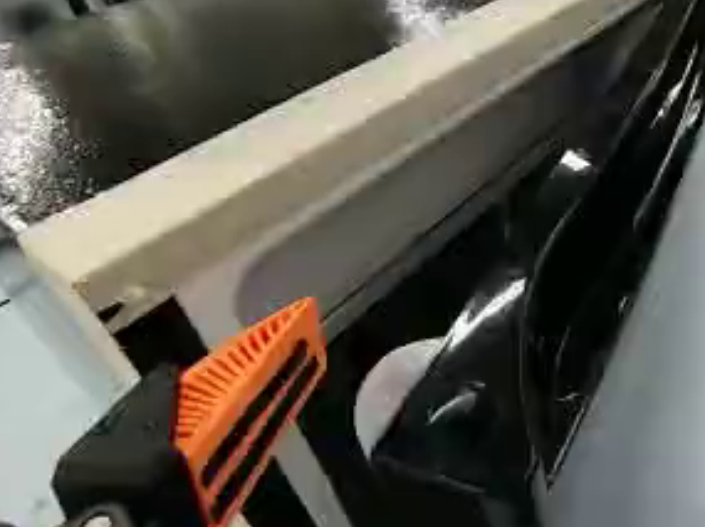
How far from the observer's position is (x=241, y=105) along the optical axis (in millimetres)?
271

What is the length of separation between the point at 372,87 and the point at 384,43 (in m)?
0.069

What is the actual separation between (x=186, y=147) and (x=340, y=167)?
0.060 metres

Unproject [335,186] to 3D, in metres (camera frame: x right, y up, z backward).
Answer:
(-0.006, 0.029, -0.232)

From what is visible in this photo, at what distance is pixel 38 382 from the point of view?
1.492 metres

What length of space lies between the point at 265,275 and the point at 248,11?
24.0 cm

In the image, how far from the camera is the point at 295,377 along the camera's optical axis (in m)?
0.186

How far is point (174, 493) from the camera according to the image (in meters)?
0.137

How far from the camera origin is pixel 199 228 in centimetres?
20.6

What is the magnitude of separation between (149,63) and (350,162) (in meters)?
0.168

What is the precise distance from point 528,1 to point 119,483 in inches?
10.79

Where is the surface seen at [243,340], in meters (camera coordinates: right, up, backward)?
(-0.026, -0.019, -0.172)

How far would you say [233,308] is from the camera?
0.232 m

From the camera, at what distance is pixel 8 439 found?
4.545 feet

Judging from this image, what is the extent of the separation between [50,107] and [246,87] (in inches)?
3.71

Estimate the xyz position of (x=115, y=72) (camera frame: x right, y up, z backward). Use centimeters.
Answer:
(-11.6, 9.9, -34.3)

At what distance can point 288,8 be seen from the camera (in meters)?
0.388

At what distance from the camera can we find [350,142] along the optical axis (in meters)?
0.226
